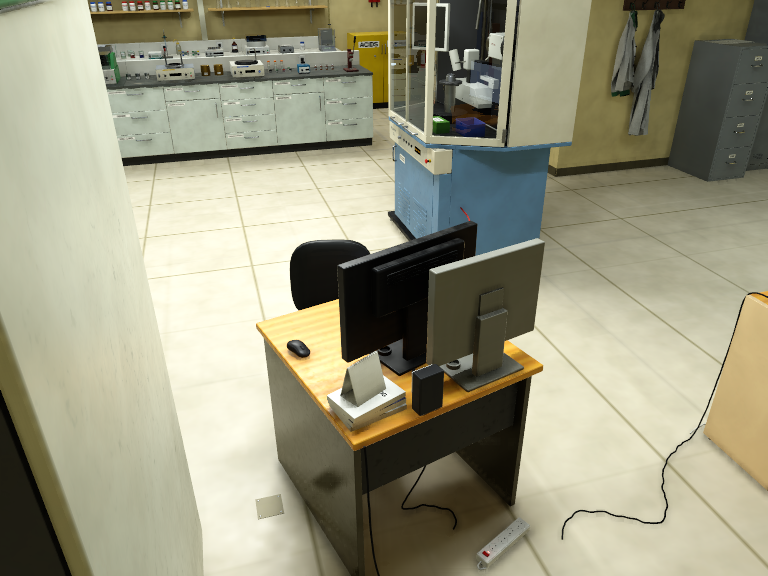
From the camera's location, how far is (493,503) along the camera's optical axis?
8.474ft

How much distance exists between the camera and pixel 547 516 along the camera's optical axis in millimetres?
2520

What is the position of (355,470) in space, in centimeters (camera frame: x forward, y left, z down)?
(195.4, 9.2, 59.1)

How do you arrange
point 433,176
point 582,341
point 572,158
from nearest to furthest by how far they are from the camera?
point 582,341
point 433,176
point 572,158

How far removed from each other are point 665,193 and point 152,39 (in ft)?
23.710

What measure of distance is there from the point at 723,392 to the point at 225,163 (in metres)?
5.801

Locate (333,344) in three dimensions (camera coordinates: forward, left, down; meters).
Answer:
(2.330, 0.195, 0.218)

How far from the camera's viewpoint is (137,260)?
165.9cm

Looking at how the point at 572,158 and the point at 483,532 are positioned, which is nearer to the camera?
the point at 483,532

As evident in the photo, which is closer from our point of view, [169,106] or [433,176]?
[433,176]

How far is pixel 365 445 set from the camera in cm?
187.0

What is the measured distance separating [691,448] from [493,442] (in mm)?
1050

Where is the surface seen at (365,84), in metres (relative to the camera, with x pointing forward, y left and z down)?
(7.270, 0.223, -2.450)

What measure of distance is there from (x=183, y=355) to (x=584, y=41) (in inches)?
123.34

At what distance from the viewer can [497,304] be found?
204.3 cm

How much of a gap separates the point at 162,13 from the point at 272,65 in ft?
7.931

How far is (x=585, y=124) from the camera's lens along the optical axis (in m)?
6.338

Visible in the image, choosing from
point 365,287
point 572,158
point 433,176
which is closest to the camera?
point 365,287

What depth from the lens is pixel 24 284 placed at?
72.2cm

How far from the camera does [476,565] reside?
2.317 meters

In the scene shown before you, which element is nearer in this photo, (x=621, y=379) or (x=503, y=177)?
(x=621, y=379)

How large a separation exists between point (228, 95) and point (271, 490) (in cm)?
539.7

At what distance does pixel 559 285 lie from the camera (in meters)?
4.323
